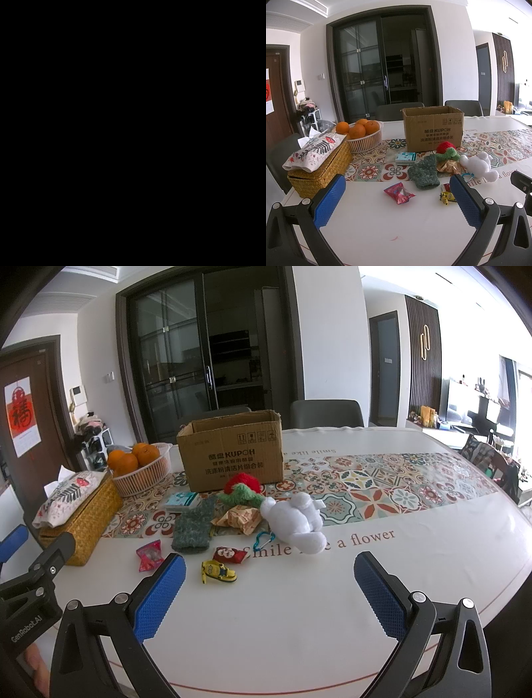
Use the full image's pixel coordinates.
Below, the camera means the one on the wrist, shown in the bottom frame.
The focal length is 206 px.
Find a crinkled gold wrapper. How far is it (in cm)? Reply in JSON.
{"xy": [240, 518], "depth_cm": 35.5}
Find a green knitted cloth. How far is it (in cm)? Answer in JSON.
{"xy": [194, 528], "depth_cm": 35.2}
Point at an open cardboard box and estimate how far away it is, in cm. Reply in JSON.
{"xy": [232, 455], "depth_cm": 44.1}
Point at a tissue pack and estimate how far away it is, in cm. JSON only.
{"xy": [182, 500], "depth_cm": 42.4}
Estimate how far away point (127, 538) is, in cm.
37.1
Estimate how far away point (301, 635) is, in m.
0.208
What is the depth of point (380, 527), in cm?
34.2
